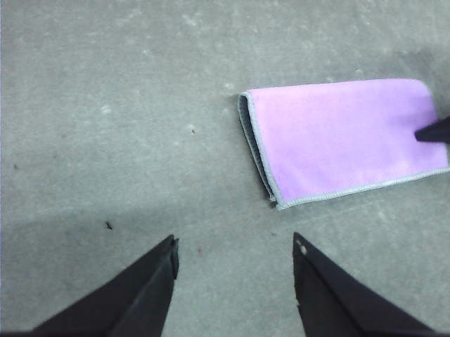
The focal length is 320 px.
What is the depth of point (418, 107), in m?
0.40
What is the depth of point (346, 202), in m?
0.32
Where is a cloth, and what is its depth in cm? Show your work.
Location: (327, 140)
Endpoints: (331, 83), (356, 192)
Span in the image = sqrt((356 - 331)^2 + (192 - 83)^2) = 112 px
Physical span: about 12.7 cm
Distance = focal length * physical span / span in the image = 320 * 12.7 / 112 = 36.3 cm
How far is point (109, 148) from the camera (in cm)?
28.2
